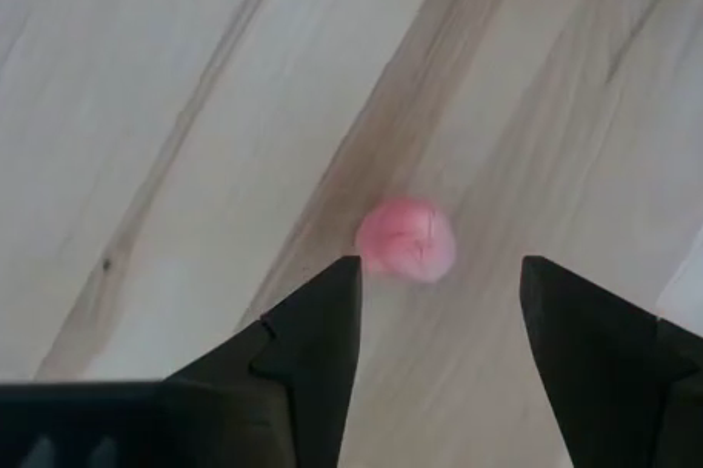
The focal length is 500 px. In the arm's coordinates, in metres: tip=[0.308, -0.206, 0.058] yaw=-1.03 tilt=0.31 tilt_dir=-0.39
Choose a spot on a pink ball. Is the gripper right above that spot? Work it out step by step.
Pink ball: at (408, 239)
Spot straight below the gripper: (398, 235)
Offset right in the image: about 0.003 m
Offset up in the image: about -0.001 m
Image right, in the arm's axes = (cos(yaw), sin(yaw)) = (cos(-1.03), sin(-1.03)) = (0.515, -0.857)
Image up, in the arm's axes = (-sin(yaw), cos(yaw)) = (0.857, 0.515)
Move = offset right * image right + offset up * image up = 0.003 * (0.515, -0.857) + (-0.001) * (0.857, 0.515) = (0.001, -0.003) m
Goal = tip + move = (0.308, -0.206) + (0.001, -0.003) = (0.309, -0.209) m
Length of the move = sqrt(0.001^2 + (-0.003)^2) = 0.003 m
Lined up (within 0.02 m)? 0.003 < 0.02, so yes
